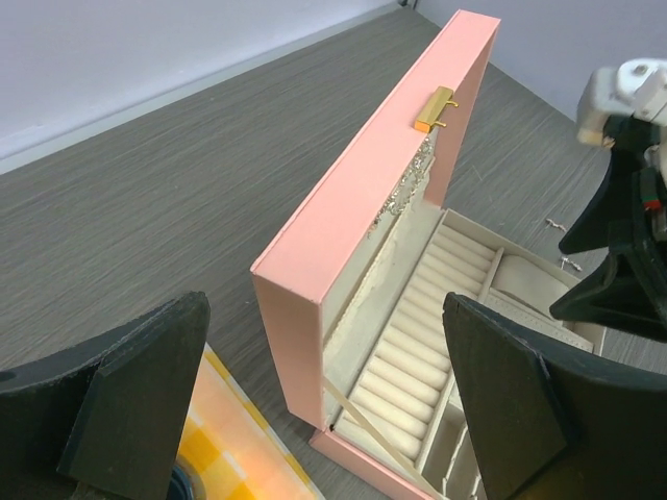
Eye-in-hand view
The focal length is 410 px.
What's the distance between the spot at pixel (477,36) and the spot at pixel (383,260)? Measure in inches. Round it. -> 6 in
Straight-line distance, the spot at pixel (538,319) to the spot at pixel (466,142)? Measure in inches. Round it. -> 12 in
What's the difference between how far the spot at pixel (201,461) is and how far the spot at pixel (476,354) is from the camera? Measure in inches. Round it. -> 7 in
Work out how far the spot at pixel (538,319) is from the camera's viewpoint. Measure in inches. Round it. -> 14 in
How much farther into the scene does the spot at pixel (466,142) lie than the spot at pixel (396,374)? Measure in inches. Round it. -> 10 in
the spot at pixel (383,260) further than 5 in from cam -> yes
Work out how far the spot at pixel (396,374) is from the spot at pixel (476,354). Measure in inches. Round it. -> 8 in
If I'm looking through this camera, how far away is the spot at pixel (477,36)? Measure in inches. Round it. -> 9 in
